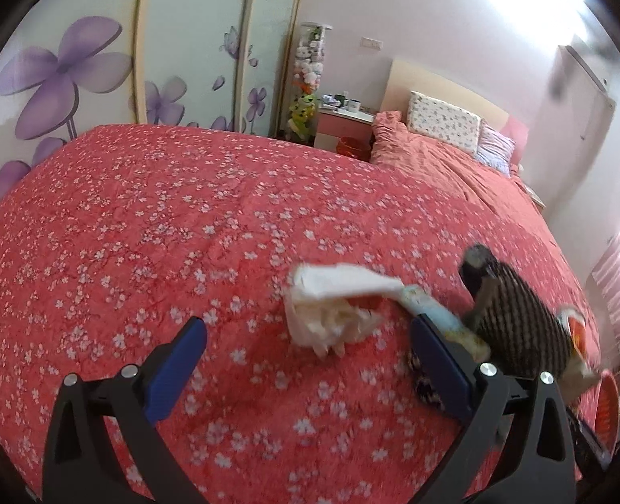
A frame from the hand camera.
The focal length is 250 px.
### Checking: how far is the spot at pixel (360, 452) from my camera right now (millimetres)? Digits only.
114

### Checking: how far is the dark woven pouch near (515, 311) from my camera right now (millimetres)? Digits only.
114

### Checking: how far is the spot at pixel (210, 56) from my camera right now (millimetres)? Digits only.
801

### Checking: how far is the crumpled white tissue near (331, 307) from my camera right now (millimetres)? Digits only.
149

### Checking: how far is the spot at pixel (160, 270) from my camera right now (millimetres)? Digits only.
178

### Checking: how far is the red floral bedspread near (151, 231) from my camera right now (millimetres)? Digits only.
205

